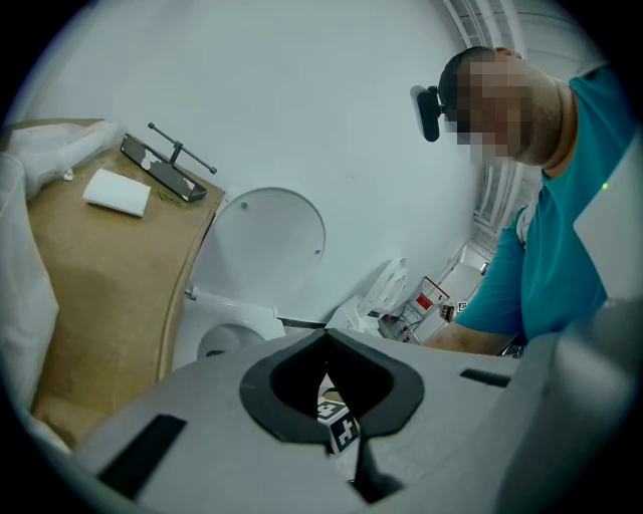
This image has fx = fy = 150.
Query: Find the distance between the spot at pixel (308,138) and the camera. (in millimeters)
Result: Roughly 501 millimeters
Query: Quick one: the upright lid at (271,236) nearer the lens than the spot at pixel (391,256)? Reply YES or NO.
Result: YES
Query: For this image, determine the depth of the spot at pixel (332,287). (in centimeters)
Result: Roughly 108.3 centimeters
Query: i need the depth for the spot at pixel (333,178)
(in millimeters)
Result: Roughly 638 millimeters
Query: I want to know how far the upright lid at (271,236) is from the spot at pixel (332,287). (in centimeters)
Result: Roughly 75.7 centimeters
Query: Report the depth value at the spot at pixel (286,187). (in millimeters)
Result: Roughly 580 millimeters
